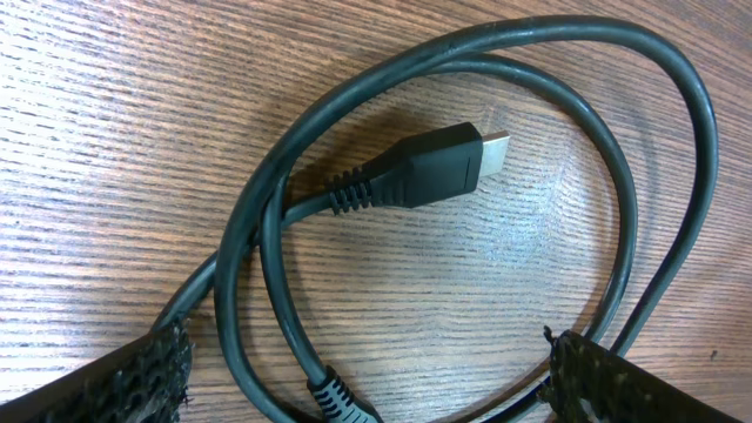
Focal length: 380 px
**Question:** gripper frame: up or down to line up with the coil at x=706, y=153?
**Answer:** Up.

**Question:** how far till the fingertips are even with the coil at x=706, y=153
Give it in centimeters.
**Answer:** 6.8 centimeters.

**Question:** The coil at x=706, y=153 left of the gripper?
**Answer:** Nope.

